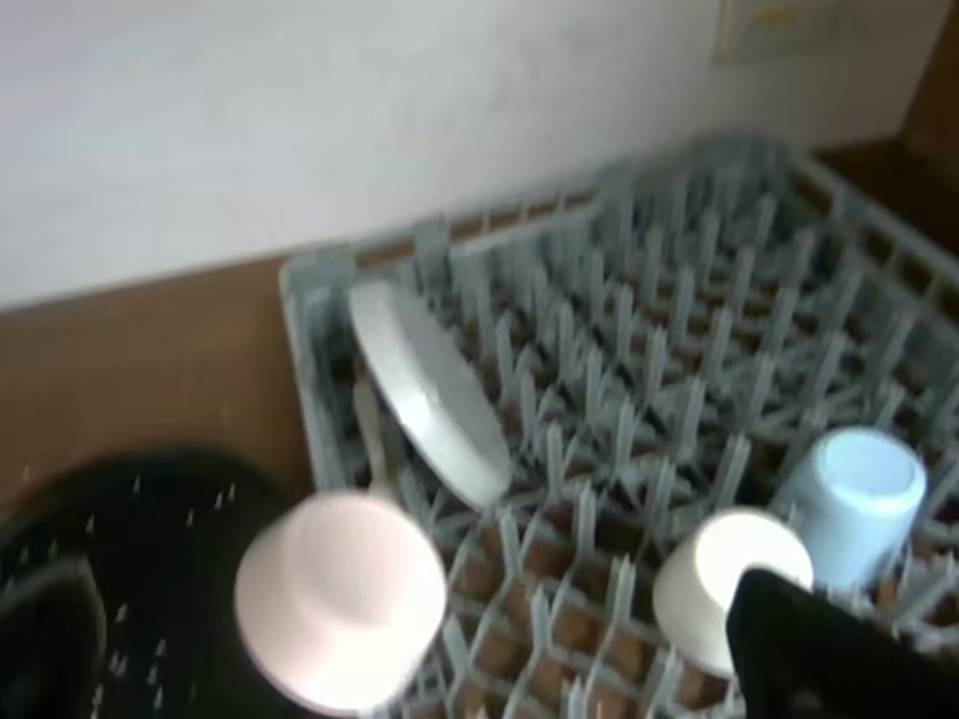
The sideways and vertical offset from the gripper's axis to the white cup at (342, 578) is 0.033m left and 0.166m down.
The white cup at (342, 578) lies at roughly 0.327m from the camera.
